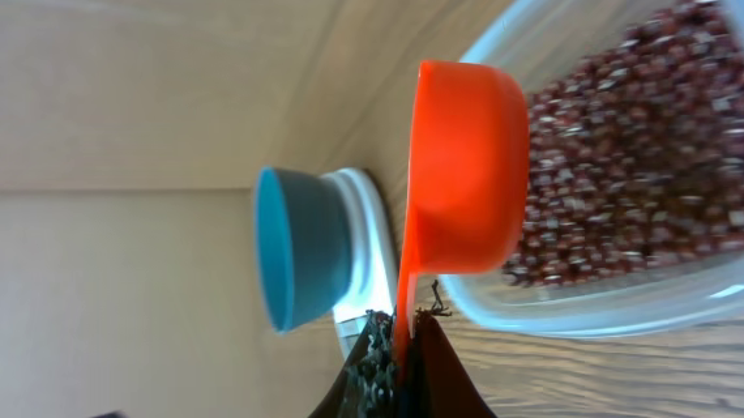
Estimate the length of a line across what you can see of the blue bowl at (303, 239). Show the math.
True size ≈ 13.6 cm
Edge pixels: (297, 173), (308, 320)
Size in pixels = √((308 - 297)² + (320 - 173)²) = 147 px
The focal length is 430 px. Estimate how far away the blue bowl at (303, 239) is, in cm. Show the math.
Distance = focal length · true size / size in pixels = 430 · 13.6 / 147 = 39.8 cm
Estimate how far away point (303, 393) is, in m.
0.745
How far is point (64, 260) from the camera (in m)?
0.937
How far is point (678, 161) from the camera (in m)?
0.151
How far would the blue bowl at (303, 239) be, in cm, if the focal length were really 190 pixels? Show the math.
Distance = focal length · true size / size in pixels = 190 · 13.6 / 147 = 17.6 cm
